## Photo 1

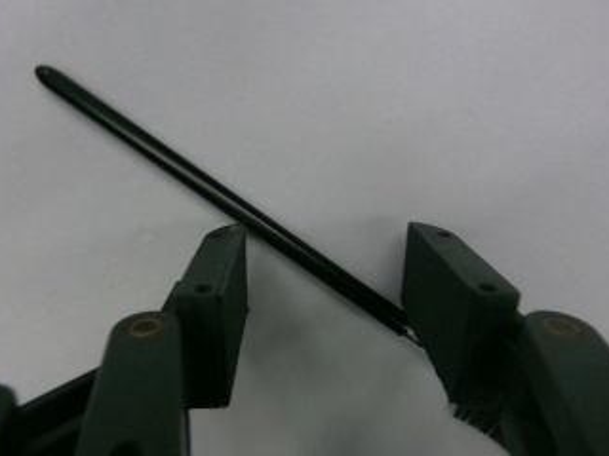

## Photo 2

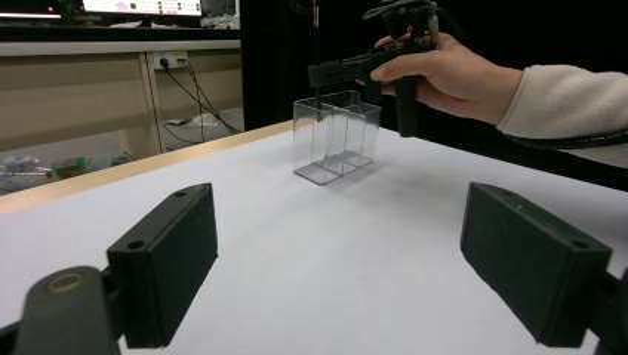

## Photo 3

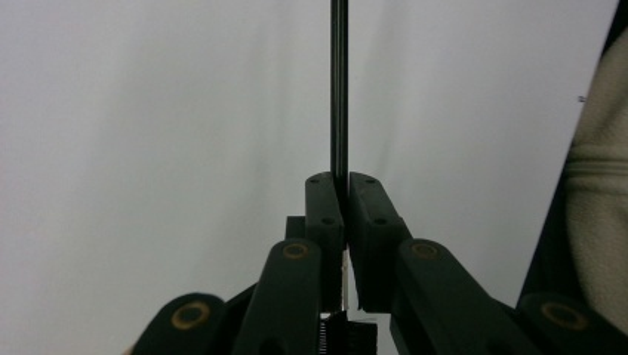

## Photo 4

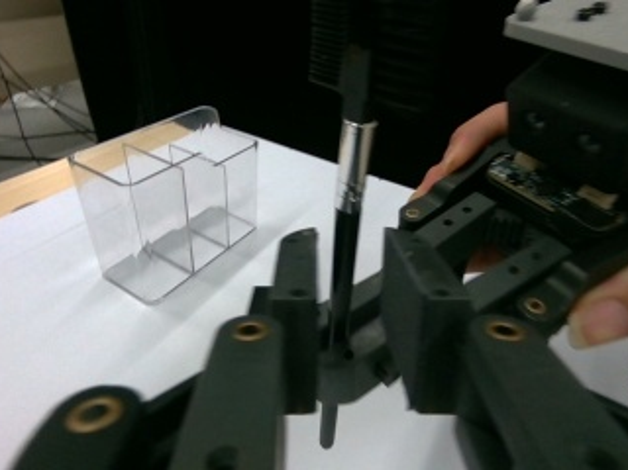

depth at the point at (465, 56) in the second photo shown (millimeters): 320
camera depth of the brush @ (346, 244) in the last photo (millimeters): 85
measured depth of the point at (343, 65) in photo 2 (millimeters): 370
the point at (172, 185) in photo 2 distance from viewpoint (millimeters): 406
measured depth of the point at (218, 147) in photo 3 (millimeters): 175
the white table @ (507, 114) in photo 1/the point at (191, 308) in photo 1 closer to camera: point at (191, 308) in photo 1
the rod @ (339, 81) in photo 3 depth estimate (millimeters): 95
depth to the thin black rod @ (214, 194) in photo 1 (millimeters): 107
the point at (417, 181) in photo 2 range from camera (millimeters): 456
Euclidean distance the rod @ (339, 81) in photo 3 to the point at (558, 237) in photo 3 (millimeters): 221
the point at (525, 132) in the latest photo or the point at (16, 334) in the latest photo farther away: point at (16, 334) in the latest photo
